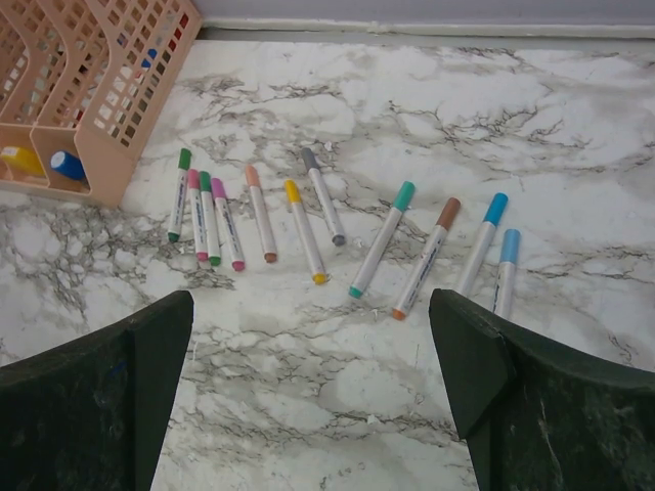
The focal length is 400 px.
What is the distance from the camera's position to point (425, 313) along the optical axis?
1.158 ft

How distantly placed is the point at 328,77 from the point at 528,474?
0.48 m

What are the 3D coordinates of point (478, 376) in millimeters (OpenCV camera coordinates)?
(39, 34, 105)

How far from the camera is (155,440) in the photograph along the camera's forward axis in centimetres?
11.6

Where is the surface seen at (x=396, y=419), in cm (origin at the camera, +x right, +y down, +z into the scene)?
(5.5, 14.2, 33.1)

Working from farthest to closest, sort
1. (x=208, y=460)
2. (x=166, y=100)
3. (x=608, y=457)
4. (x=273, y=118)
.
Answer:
(x=166, y=100)
(x=273, y=118)
(x=208, y=460)
(x=608, y=457)

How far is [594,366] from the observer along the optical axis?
0.251 ft

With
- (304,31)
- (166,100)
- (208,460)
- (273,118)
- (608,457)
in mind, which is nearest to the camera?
(608,457)

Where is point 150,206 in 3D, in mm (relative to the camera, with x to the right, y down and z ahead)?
(-224, -52, 504)

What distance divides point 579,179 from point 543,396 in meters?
0.34

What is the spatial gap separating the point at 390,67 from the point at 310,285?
0.876 ft

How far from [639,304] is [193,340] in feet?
1.30

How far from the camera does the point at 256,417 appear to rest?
0.37m

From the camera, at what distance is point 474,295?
34.5cm

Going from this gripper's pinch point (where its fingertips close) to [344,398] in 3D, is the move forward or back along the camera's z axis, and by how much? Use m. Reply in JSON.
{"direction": "forward", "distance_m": 0.201}

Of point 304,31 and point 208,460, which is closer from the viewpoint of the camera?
point 208,460

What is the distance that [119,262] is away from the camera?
0.49 m

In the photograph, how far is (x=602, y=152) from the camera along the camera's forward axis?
0.35 m

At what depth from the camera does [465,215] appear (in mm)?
371

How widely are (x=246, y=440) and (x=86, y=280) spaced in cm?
29.4

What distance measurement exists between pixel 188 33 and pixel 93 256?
1.136ft

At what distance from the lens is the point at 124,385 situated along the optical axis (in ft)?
0.32

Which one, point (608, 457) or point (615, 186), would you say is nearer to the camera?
point (608, 457)

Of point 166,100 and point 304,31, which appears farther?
point 166,100

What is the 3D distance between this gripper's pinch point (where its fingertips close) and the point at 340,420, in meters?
0.24

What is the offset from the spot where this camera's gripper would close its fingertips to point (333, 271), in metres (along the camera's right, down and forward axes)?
(0.010, 0.005, 0.245)

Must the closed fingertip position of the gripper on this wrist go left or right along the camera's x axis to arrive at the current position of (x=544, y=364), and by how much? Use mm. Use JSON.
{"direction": "right", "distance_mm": 49}
